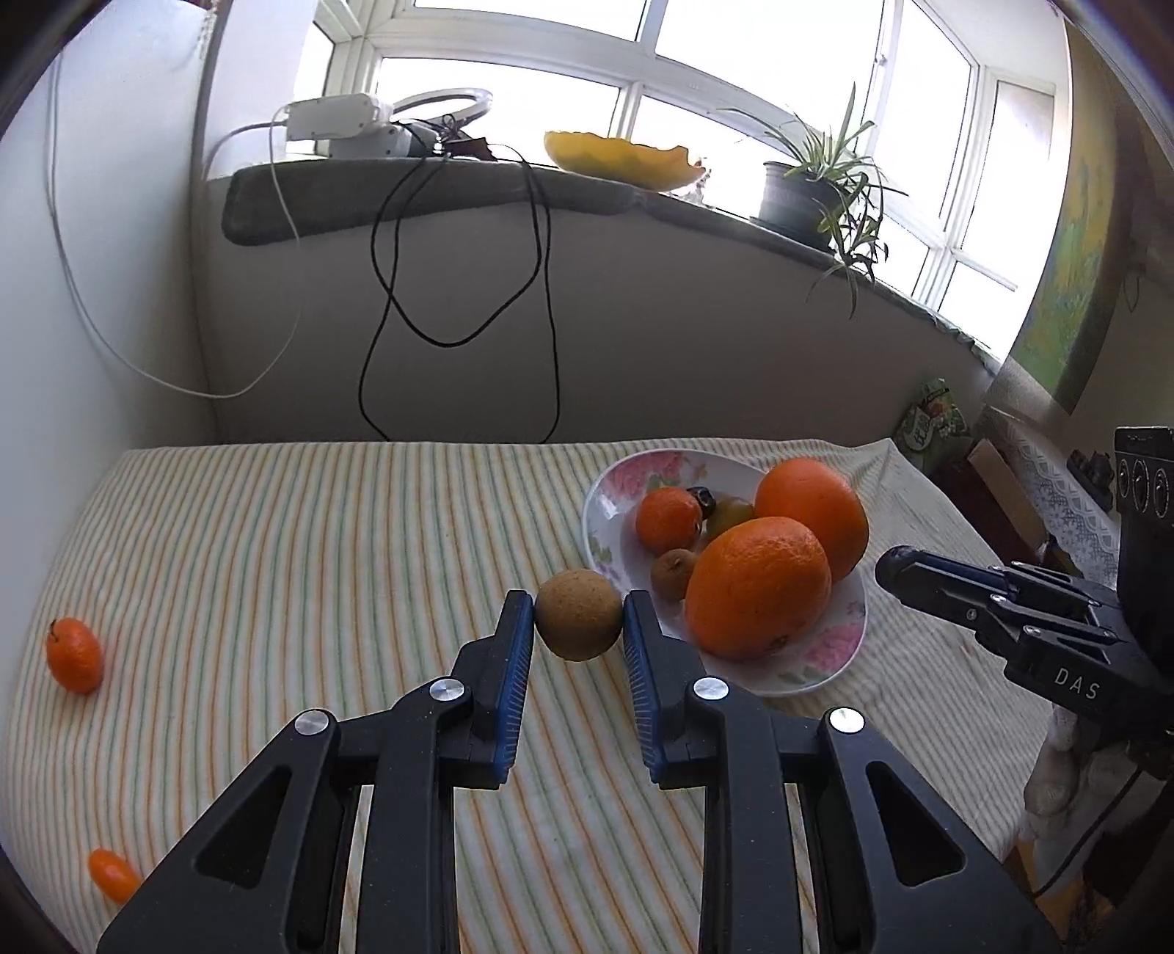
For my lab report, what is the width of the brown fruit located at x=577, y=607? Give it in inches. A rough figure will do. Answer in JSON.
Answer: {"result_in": 1}
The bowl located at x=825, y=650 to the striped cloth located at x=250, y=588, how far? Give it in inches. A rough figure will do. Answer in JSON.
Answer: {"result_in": 12}
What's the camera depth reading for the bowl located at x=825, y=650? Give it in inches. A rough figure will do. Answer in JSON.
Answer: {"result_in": 8}
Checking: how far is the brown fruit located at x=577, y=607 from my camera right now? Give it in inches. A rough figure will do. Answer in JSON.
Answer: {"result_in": 5}
